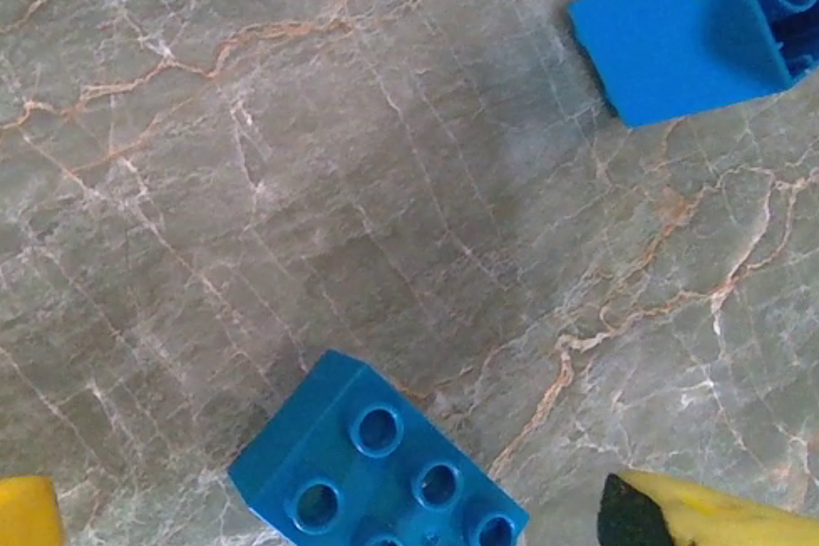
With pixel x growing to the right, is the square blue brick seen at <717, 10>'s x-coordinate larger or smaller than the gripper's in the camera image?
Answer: larger
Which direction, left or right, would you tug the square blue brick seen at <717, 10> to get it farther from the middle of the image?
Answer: right
